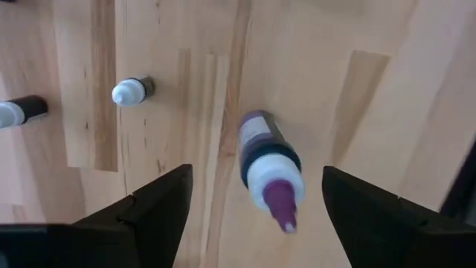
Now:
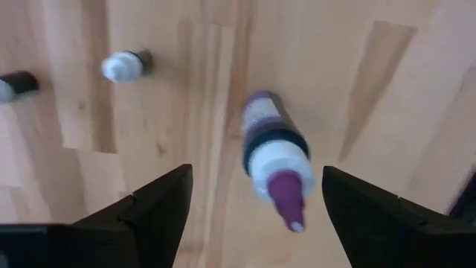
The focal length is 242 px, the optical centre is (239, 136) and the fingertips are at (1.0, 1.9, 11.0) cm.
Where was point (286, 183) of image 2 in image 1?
[280, 190]
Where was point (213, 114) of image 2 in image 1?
[209, 133]
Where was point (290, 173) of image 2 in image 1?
[283, 182]
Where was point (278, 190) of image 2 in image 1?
[273, 197]
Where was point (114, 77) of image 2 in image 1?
[120, 101]
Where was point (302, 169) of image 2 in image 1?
[294, 179]
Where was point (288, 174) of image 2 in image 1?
[281, 183]
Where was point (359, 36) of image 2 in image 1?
[341, 62]
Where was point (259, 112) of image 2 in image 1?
[254, 129]
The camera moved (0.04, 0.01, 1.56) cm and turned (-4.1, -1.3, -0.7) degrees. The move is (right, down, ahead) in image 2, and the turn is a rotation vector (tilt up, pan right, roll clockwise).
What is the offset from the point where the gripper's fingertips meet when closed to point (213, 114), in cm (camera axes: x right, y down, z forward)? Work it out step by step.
In image 1: (209, 133)
Lens distortion: small
With the camera's turn undone = (209, 133) rotated by (4.1, 1.3, 0.7) degrees = (215, 115)
Shift in x = 215 - 213 = 2 px, too small to triangulate
Estimated depth ≈ 19.5 cm
Right of the camera = (x - centre x) · depth / focal length = (213 - 239) · 19.5 / 242 = -2.1 cm
Down from the camera = (y - centre y) · depth / focal length = (114 - 136) · 19.5 / 242 = -1.8 cm
From the fingertips = (right, down, depth) - fingertips = (-2.1, -1.8, 19.5) - (1.0, 1.9, 11.0) = (-3.1, -3.7, 8.5) cm
Is that point where the fingertips would close? no
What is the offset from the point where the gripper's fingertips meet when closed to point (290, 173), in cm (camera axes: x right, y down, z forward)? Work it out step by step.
In image 1: (283, 182)
Lens distortion: small
With the camera's turn undone = (283, 182) rotated by (4.1, 1.3, 0.7) degrees = (288, 165)
Shift in y = 165 - 173 = -8 px, too small to triangulate
Estimated depth ≈ 10.0 cm
Right of the camera = (x - centre x) · depth / focal length = (290 - 239) · 10.0 / 242 = 2.1 cm
Down from the camera = (y - centre y) · depth / focal length = (173 - 136) · 10.0 / 242 = 1.5 cm
From the fingertips = (right, down, depth) - fingertips = (2.1, 1.5, 10.0) - (1.0, 1.9, 11.0) = (1.1, -0.4, -1.0) cm
Is that point where the fingertips would close? yes
